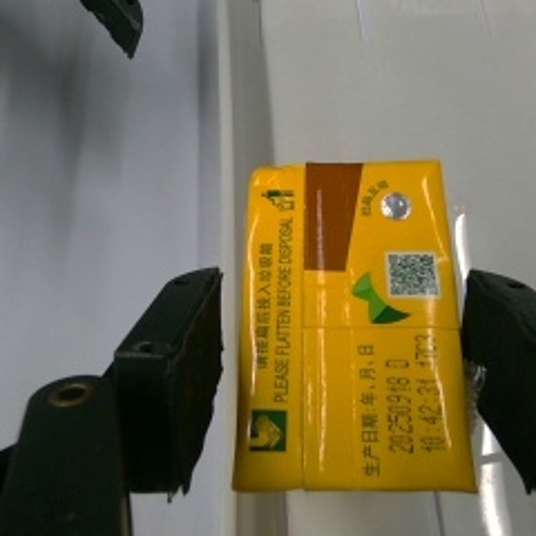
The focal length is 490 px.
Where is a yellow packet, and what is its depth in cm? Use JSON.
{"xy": [351, 396], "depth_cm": 8.4}
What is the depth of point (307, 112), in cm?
23.4
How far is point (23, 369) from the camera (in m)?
0.193
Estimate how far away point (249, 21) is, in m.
0.242
